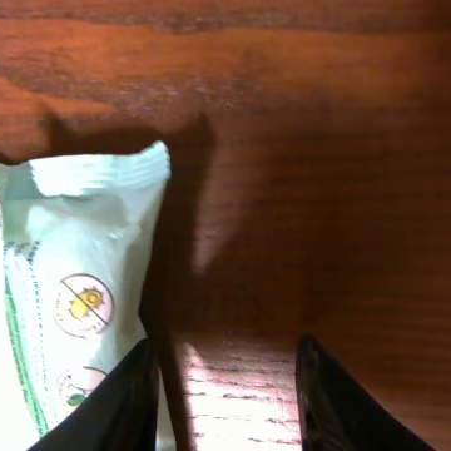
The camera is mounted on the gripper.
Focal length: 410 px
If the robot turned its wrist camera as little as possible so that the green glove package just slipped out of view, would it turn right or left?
Right

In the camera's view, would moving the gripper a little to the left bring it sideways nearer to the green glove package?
Yes

